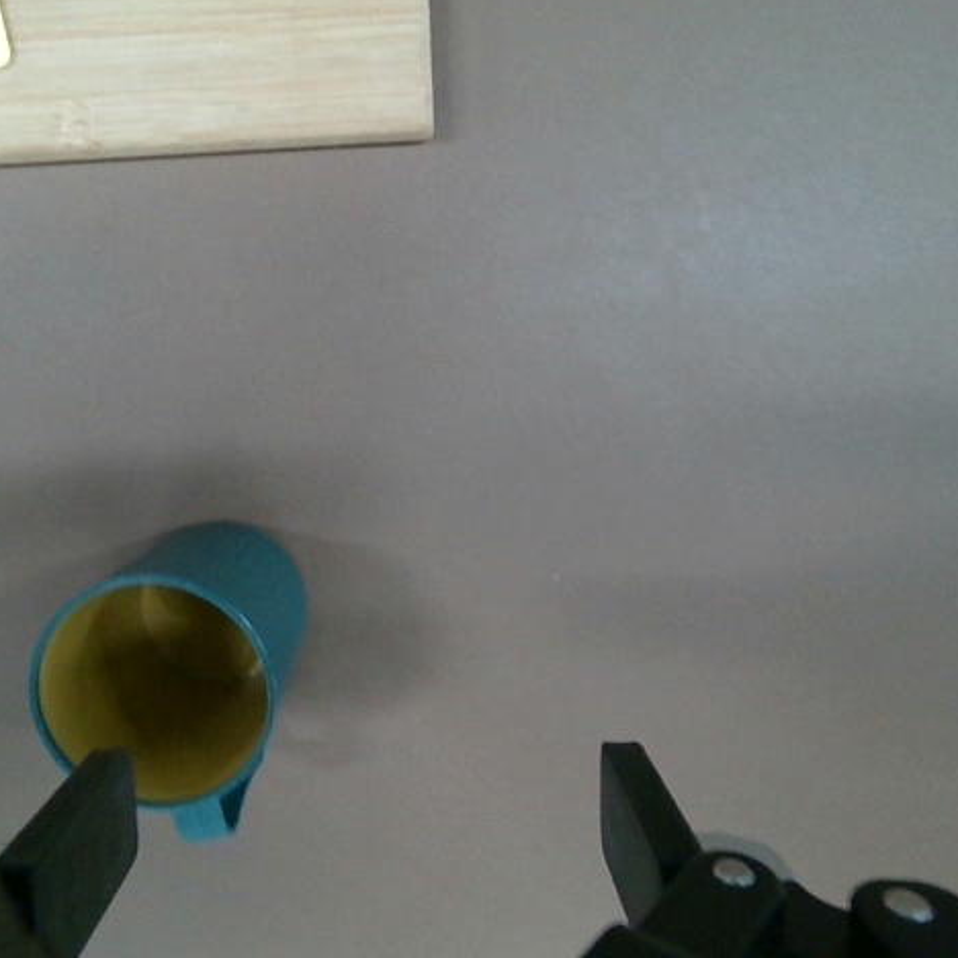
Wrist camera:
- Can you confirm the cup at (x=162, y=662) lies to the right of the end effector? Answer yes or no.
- No.
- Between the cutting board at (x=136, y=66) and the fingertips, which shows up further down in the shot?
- The fingertips.
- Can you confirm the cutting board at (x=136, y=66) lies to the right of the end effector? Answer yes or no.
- No.
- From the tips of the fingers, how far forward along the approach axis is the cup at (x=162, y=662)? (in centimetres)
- Roughly 17.8 cm.
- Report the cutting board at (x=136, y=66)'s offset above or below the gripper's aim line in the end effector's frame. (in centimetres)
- Up 19.7 cm.
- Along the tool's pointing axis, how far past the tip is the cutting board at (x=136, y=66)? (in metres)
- Roughly 0.162 m.
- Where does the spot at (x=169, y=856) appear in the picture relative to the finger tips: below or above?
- Below.
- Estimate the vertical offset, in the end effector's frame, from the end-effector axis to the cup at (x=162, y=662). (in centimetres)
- Down 4.5 cm.
